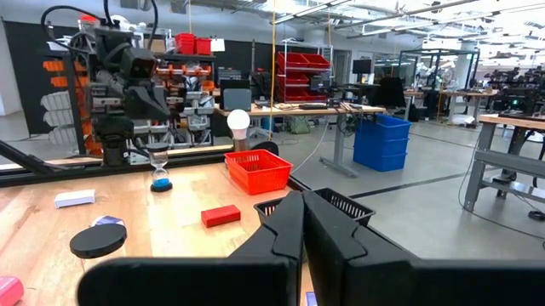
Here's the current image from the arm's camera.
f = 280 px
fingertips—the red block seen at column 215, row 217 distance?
38.2 centimetres
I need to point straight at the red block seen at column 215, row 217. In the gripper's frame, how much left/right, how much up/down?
left: 10.9 centimetres, down: 20.5 centimetres
